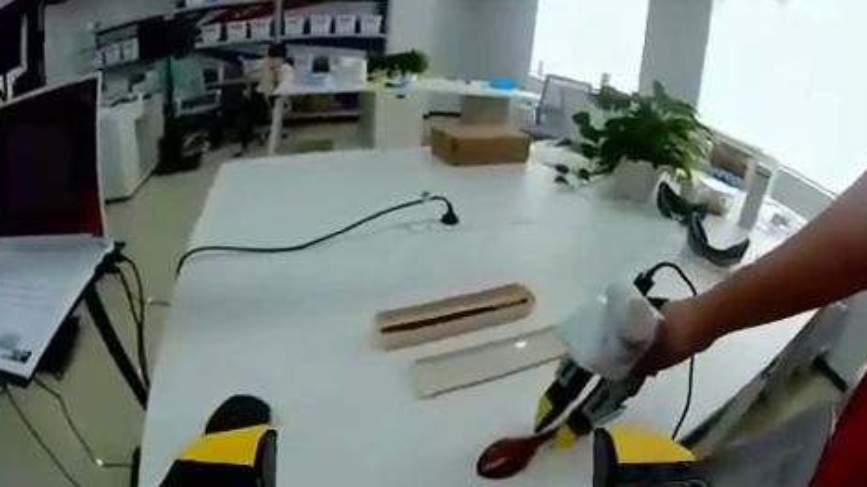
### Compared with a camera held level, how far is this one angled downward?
29°

